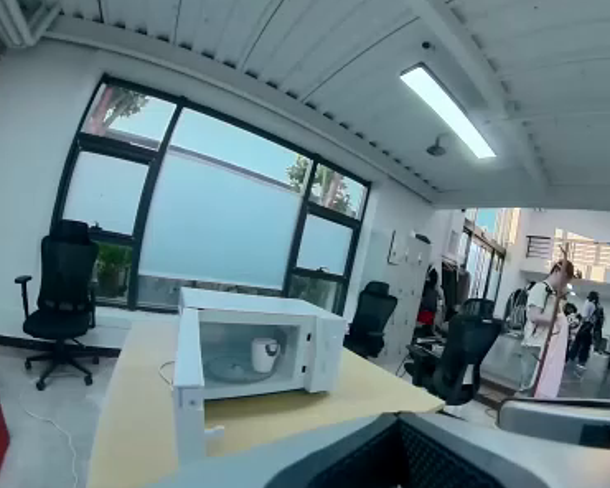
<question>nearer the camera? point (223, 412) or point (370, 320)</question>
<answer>point (223, 412)</answer>
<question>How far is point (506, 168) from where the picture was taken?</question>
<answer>2.42 meters</answer>
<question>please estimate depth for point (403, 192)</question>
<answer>3.58 meters</answer>
